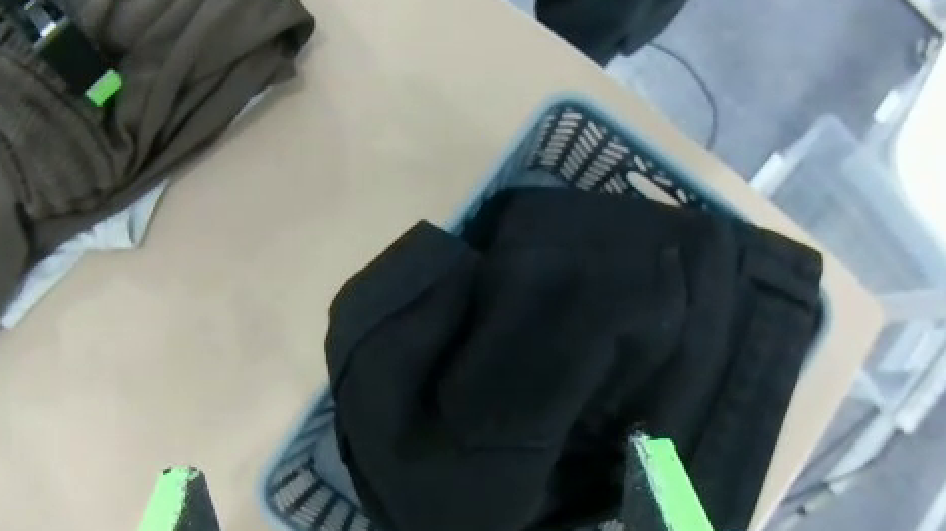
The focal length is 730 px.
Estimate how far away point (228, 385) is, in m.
0.508
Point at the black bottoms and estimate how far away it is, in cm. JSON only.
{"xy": [552, 357], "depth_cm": 34.5}
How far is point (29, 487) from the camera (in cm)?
49.2
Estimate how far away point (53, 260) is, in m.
0.501
